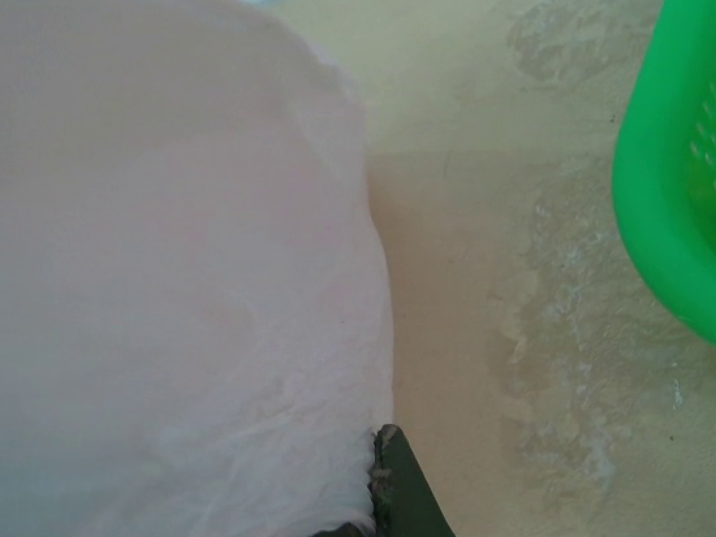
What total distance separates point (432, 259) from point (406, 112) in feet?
0.415

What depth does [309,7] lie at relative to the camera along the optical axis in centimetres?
52.7

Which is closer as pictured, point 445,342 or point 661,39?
point 661,39

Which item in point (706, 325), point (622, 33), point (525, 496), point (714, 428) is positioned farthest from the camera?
point (622, 33)

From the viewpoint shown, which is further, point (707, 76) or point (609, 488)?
point (609, 488)

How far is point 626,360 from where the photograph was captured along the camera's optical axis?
221 millimetres

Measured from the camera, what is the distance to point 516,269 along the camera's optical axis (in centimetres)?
27.1

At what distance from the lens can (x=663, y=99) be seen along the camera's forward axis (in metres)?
0.155

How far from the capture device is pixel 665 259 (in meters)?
0.136

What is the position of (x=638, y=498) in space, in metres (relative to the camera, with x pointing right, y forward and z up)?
(0.112, 0.199, -0.092)

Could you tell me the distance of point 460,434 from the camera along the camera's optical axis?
0.835 feet

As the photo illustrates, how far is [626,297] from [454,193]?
0.122 m

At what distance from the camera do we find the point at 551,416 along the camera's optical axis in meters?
0.232

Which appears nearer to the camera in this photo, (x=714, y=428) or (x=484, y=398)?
(x=714, y=428)

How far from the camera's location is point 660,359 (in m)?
0.213

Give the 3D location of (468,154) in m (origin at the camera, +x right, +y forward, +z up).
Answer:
(0.069, 0.322, 0.072)

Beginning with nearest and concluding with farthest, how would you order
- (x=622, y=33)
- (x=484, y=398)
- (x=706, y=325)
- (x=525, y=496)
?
(x=706, y=325) < (x=525, y=496) < (x=484, y=398) < (x=622, y=33)

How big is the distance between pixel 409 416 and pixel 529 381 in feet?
0.226

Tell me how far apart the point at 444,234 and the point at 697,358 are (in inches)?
5.79

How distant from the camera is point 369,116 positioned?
397 millimetres

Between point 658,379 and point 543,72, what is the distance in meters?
0.194

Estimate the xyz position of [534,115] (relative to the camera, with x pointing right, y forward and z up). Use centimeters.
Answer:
(10.4, 30.2, 9.1)

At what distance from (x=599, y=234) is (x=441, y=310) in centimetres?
9.1
